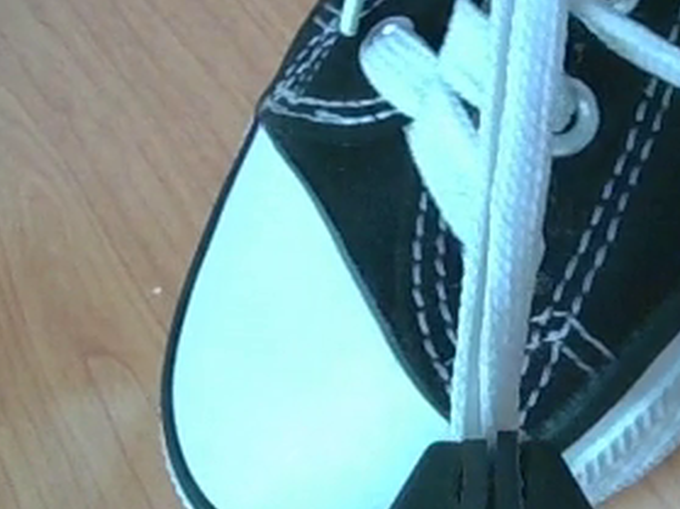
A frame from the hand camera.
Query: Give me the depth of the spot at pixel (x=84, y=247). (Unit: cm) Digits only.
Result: 24.8
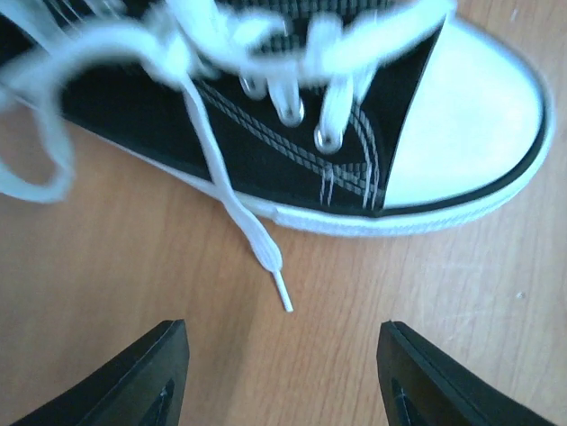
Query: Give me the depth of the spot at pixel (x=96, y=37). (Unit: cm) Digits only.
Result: 8.9
